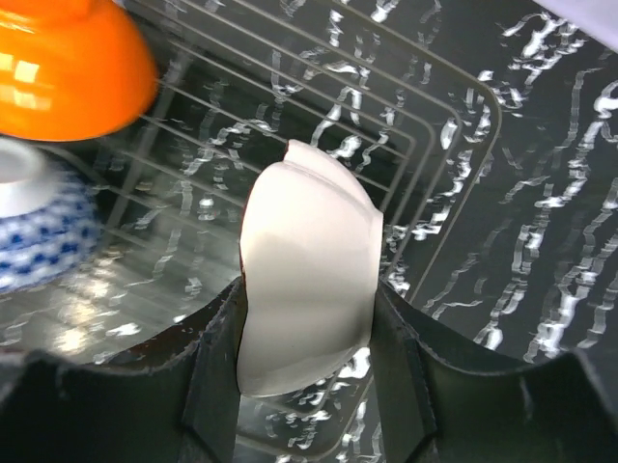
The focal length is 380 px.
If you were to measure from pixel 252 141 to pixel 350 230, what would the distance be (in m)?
0.222

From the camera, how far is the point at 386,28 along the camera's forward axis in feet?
1.041

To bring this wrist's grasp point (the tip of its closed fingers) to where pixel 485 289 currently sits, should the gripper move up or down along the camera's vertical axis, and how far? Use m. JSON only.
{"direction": "down", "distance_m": 0.031}

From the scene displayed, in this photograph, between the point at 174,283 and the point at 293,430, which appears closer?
the point at 174,283

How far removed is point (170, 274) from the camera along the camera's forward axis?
0.326 metres

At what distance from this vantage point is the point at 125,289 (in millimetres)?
325

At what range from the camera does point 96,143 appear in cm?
31.0

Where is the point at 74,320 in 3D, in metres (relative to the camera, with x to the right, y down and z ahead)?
(-0.206, 0.074, 0.325)

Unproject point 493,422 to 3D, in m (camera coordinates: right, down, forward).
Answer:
(0.024, 0.025, 0.050)

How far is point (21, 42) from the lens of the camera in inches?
7.72

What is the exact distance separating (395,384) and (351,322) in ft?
0.096

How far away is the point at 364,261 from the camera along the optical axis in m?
0.120

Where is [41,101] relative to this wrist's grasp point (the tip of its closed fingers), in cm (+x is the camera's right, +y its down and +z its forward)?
(-14.8, -9.3, 5.7)

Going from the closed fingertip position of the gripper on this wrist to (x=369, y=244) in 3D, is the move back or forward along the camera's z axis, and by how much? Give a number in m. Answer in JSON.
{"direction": "back", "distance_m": 0.028}

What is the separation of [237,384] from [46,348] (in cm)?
30.3

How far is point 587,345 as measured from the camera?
0.363 metres

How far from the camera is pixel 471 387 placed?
0.049m

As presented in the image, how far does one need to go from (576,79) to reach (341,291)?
0.350m

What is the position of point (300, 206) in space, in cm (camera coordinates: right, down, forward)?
(-0.4, -0.9, 12.2)

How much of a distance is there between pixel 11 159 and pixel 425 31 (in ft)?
1.055

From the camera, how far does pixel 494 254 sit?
34.6 centimetres

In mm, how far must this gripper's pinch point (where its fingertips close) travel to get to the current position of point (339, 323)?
32

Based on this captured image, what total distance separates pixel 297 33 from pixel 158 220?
196mm

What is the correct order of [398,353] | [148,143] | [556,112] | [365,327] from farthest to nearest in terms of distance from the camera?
1. [556,112]
2. [148,143]
3. [365,327]
4. [398,353]

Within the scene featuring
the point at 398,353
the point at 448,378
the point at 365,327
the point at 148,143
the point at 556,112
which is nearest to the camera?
the point at 448,378

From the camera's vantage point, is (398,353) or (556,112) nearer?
(398,353)
